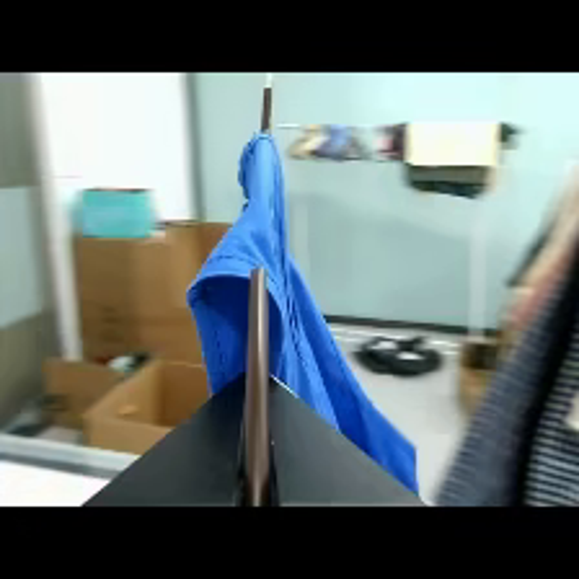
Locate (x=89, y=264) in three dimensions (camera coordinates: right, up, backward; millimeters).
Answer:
(-503, 171, -1849)

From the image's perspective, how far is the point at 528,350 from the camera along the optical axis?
732 mm

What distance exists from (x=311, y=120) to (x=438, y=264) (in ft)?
3.416

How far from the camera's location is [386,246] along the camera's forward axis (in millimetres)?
3250

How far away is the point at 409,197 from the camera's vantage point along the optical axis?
3.204m

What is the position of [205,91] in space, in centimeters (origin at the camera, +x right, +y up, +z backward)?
(-23.2, 116.6, -303.7)

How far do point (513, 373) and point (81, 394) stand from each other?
1.143 metres

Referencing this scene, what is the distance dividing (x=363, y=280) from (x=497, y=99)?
1.149m

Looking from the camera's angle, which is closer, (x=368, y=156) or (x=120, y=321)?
(x=120, y=321)

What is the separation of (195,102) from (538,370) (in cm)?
269.8

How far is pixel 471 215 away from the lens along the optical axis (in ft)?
10.437

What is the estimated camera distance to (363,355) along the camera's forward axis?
2995 millimetres

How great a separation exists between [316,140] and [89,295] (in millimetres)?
1839

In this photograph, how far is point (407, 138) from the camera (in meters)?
3.188

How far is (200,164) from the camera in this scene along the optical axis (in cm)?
311.1

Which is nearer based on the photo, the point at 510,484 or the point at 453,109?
the point at 510,484

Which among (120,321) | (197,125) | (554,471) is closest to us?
(554,471)

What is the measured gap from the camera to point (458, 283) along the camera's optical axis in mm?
3229

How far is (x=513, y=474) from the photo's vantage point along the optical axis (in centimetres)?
73.4

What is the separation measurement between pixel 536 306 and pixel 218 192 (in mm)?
2523

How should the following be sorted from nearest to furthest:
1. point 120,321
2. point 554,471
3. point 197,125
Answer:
point 554,471, point 120,321, point 197,125

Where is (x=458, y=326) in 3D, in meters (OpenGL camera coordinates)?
(1.146, -0.040, -3.277)
